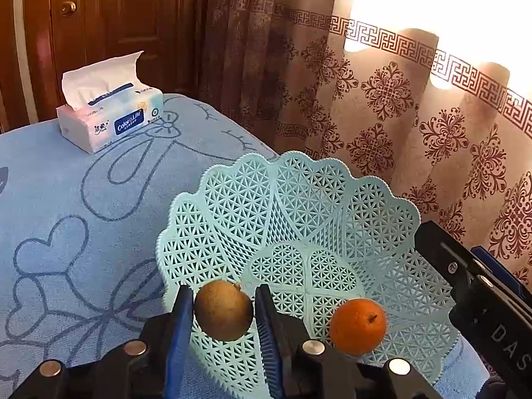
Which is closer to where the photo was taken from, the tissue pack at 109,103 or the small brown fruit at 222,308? The small brown fruit, I think.
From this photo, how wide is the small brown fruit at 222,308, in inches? Around 1 inch across.
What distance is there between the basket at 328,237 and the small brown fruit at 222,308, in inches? 7 inches or so.
